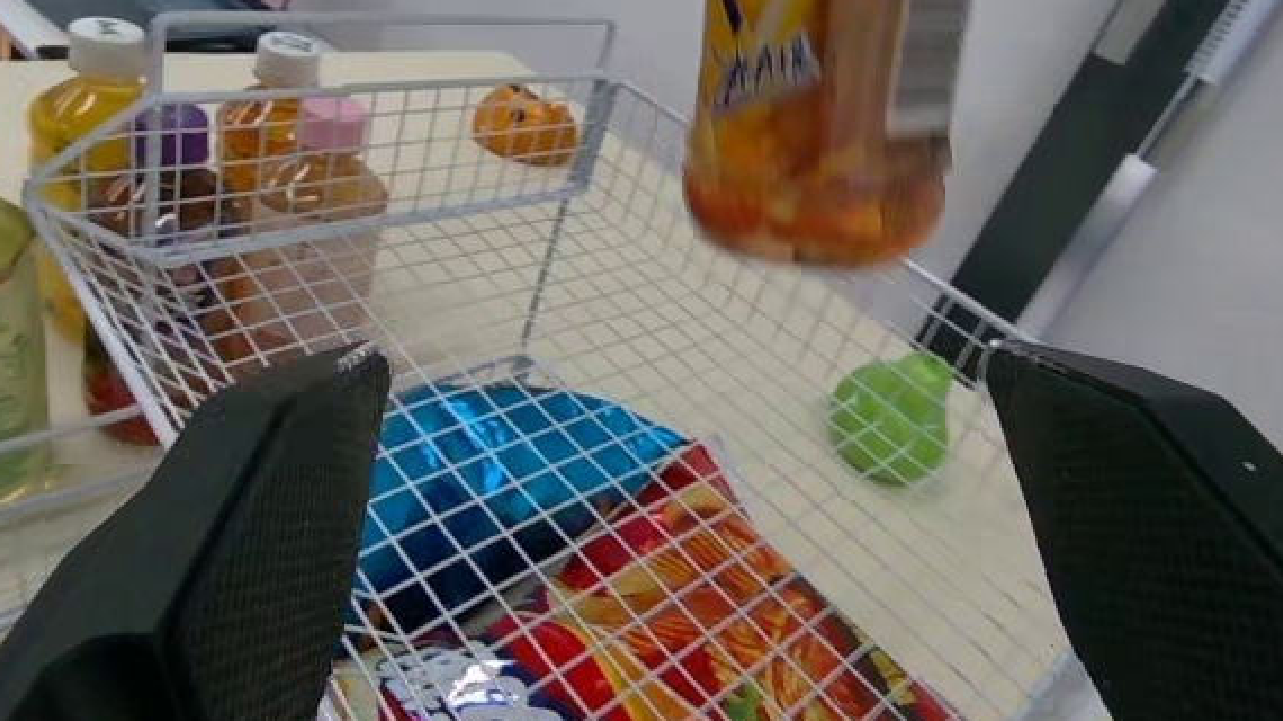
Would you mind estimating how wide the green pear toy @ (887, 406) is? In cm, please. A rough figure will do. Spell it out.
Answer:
seven centimetres
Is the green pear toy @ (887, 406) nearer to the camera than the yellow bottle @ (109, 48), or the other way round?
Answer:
the yellow bottle
